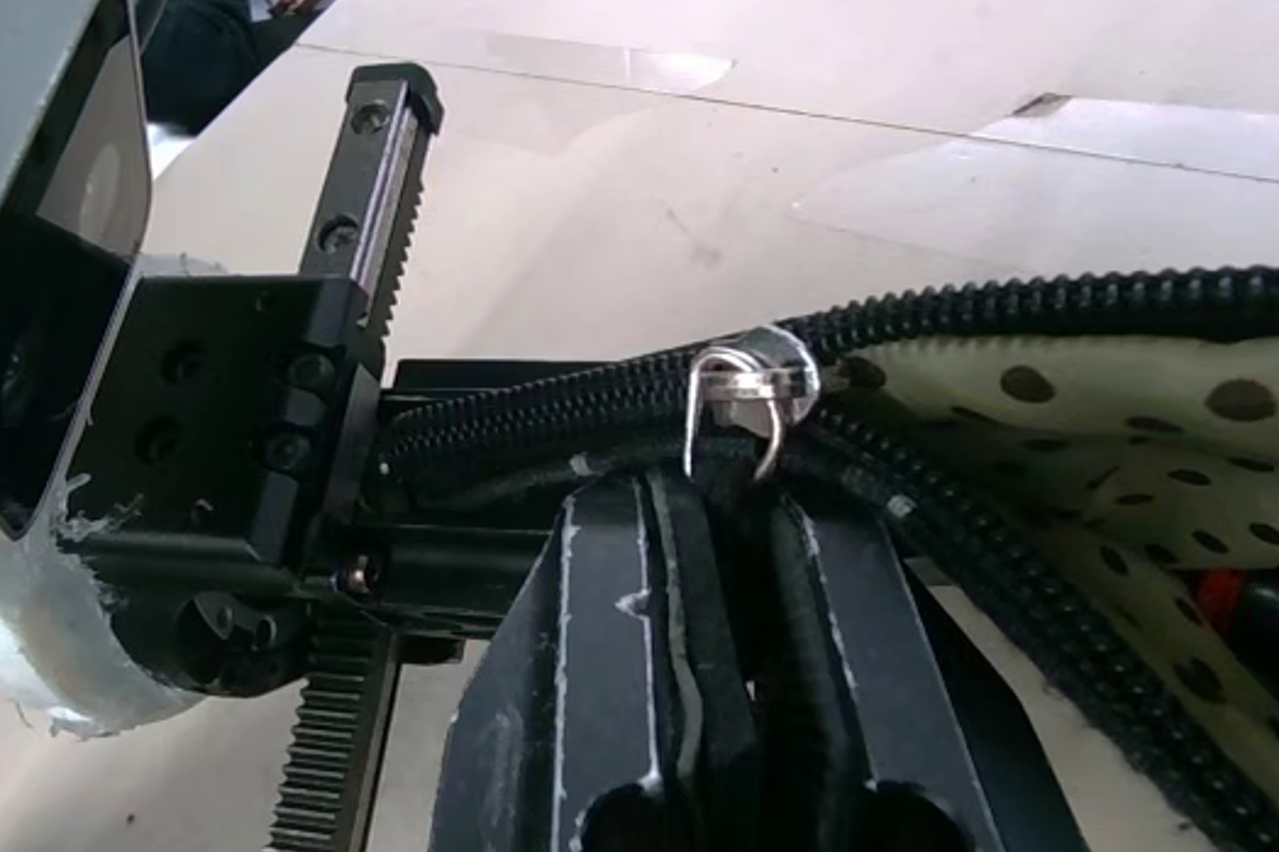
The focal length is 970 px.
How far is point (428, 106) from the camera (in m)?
0.149
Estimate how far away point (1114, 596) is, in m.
0.079
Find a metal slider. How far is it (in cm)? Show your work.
Location: (755, 377)
Opposite edges: (686, 399), (813, 404)
Apparent span = √((813 − 686)² + (404 − 399)²) = 127 px
Real span ≈ 1.1 cm
Depth = focal length × real span / apparent span = 970 × 1.1 / 127 = 8.4 cm
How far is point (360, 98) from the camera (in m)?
0.145
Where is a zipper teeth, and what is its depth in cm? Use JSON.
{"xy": [1043, 613], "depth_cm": 7.3}
